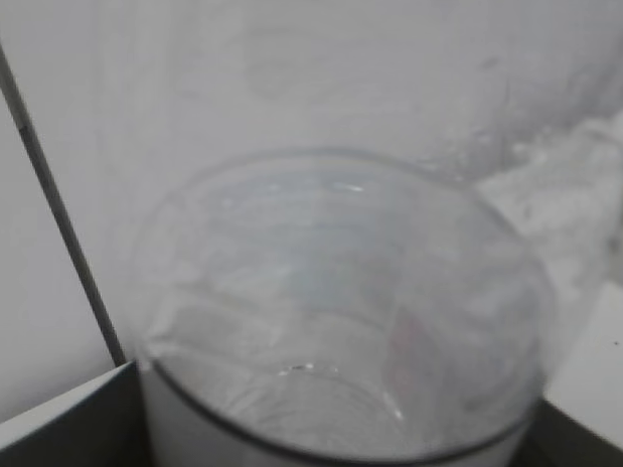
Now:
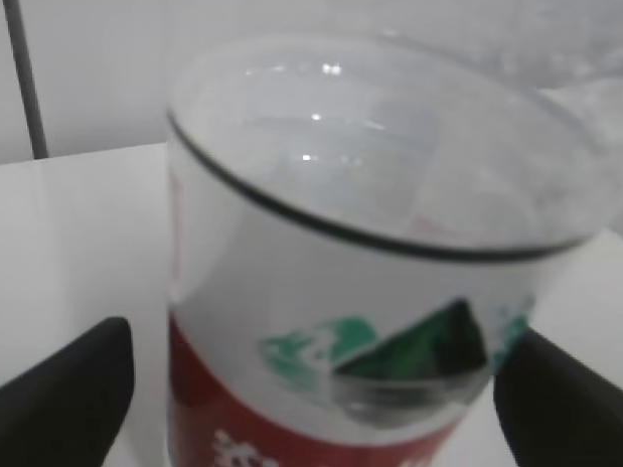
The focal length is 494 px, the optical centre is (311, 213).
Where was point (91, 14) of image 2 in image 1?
[140, 243]
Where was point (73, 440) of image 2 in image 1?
on the gripper
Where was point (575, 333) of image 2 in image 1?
out of view
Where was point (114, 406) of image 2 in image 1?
on the gripper
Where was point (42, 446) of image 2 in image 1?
on the gripper
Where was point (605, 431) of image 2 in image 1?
on the gripper
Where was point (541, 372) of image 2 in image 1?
on the gripper
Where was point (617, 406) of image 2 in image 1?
on the gripper
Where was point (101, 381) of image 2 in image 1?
on the gripper
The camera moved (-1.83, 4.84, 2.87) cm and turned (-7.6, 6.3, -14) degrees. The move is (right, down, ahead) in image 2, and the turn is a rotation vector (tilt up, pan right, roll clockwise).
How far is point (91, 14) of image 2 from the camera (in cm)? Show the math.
Match in image 1: (140, 243)
Lens distortion: small
Without the rotation = (140, 243) rotated by (7.6, -6.3, 14) degrees = (81, 126)
Parallax in y = 126 - 14 = 112 px
Pixels from centre = 126 - 213 = -87 px
Depth = (focal length * move down - pixels from centre * move ahead) / parallax = (494 * 4.84 - (-87) * 2.87) / 112 = (2390.96 - (-249.69)) / 112 = 2640.65 / 112 = 23.6 cm
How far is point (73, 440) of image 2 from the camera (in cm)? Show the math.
Match in image 1: it moves with the camera, so can't triangulate
Depth by eye ~ 9.3 cm
